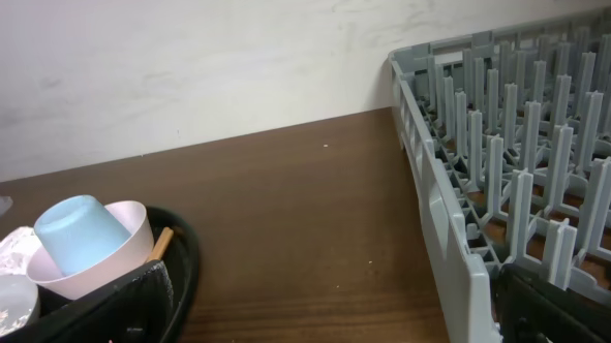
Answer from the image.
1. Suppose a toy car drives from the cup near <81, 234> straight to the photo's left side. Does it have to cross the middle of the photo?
no
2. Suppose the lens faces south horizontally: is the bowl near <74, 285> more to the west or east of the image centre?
east
